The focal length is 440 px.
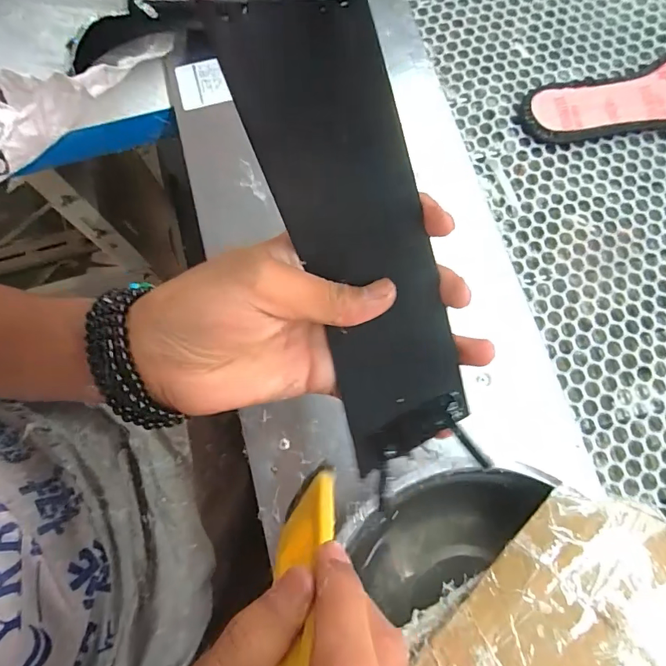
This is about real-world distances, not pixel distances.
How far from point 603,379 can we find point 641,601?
17.6 centimetres

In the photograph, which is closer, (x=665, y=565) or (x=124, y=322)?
(x=124, y=322)

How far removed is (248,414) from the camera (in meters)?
0.332

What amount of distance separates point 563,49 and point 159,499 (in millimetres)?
592

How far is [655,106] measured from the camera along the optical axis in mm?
427

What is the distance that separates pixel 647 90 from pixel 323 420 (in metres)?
0.444

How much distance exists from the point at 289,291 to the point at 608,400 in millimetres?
303

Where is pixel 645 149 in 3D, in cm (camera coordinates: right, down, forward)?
(30.0, -17.5, 42.4)

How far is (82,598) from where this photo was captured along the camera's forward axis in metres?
0.314

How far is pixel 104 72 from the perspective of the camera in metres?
0.369

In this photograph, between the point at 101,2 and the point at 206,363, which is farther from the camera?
the point at 101,2

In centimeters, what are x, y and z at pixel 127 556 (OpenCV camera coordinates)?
(-17.1, 18.6, 36.6)

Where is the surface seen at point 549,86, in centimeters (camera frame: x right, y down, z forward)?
(21.2, -24.1, 43.7)

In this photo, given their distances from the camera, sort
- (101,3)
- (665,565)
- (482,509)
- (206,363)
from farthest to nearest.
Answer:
(101,3), (482,509), (665,565), (206,363)

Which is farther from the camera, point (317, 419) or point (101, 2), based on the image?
point (101, 2)

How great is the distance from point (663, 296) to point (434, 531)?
11.26 inches

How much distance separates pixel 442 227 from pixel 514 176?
0.907 ft

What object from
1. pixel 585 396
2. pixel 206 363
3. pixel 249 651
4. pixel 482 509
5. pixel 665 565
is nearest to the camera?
pixel 249 651

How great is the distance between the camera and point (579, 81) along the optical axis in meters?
0.445

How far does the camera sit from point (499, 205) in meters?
0.409

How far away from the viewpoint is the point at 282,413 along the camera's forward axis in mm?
335

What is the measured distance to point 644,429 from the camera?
0.348m

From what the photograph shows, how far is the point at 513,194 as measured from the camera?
16.21 inches
